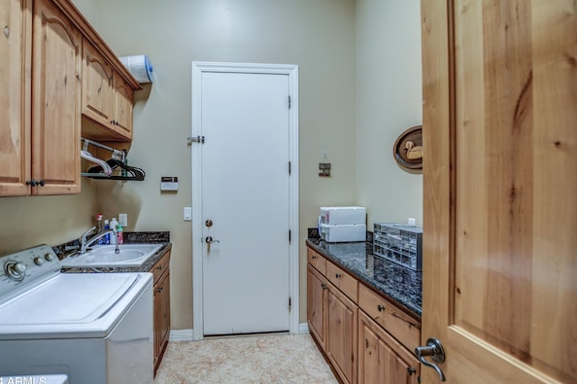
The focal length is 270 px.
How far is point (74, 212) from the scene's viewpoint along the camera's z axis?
6.77ft

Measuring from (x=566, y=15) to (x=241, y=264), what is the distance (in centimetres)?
243

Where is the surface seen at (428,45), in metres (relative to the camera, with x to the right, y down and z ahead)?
(0.41, -0.43, 0.80)

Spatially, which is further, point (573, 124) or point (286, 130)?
point (286, 130)

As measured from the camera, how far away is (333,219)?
7.54 ft

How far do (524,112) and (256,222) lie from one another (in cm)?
217

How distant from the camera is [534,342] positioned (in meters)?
0.52

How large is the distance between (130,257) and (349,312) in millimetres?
1737

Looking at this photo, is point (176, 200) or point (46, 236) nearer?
point (46, 236)

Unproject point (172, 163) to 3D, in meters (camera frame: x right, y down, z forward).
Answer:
(-1.05, -0.25, 2.46)

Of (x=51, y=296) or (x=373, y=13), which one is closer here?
(x=51, y=296)

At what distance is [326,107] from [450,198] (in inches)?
83.8

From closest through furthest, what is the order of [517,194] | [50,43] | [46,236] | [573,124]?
[573,124] → [517,194] → [50,43] → [46,236]

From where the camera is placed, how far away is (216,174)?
2.48 m

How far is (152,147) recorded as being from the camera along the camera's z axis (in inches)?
96.1

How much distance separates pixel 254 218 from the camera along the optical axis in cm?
252

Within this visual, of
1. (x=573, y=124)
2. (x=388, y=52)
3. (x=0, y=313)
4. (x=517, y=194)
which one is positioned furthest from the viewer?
(x=388, y=52)

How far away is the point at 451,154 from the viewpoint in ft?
2.35

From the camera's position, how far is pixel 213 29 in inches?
99.0

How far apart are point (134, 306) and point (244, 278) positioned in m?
1.31

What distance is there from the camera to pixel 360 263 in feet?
5.37

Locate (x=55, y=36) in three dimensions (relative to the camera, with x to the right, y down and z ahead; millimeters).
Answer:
(-1156, -771, 1348)

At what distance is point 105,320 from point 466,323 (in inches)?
46.4
